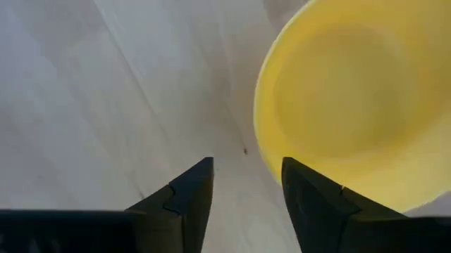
how much to move the arm left or right and up or down so it lines up with the yellow bowl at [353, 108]
Answer in a sentence. -> Aiming the tool tip at the yellow bowl without moving forward requires 66 millimetres to the right and 20 millimetres up.
